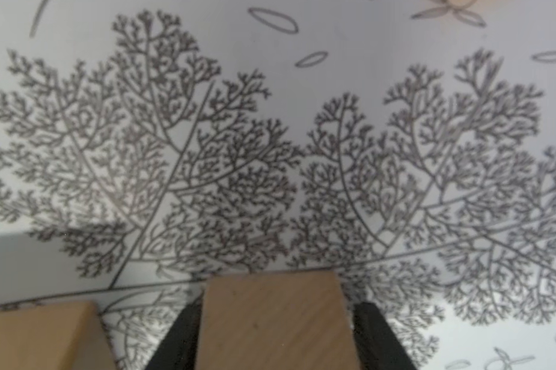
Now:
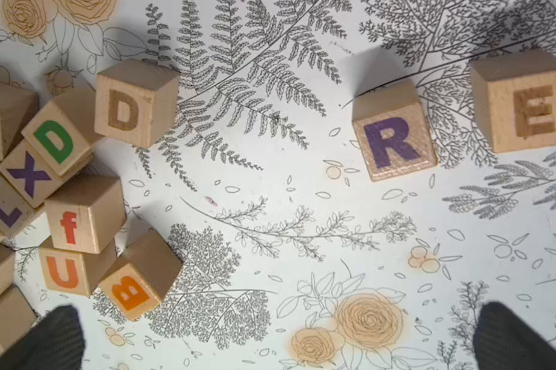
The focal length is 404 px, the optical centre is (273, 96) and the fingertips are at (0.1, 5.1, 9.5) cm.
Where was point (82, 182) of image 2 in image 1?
out of view
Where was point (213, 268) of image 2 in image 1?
out of view
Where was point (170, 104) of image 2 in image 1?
out of view
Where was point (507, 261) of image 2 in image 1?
out of view
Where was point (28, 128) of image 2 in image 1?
out of view
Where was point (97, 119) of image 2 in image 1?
out of view
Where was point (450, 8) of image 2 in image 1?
[179, 193]
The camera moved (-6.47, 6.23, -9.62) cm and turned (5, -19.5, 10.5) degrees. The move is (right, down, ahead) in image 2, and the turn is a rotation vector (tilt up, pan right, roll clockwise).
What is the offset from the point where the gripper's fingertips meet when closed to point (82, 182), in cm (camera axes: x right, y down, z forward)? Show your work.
In image 1: out of view, so can't triangulate
Depth by eye: about 23.6 cm
Right of the camera: about -11.2 cm
Down from the camera: about 4.7 cm
From the fingertips = (right, down, depth) - fingertips = (-11.2, 4.7, 23.6) - (0.1, 5.1, 9.5) = (-11.3, -0.4, 14.1) cm
Would the fingertips close on that exact spot? no
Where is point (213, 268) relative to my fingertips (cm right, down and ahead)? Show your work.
In image 1: out of view, so can't triangulate
Depth by eye: about 24.8 cm
Right of the camera: about -3.7 cm
Down from the camera: about 9.8 cm
From the fingertips = (right, down, depth) - fingertips = (-3.7, 9.8, 24.8) - (0.1, 5.1, 9.5) = (-3.8, 4.7, 15.3) cm
Would the fingertips close on that exact spot? no
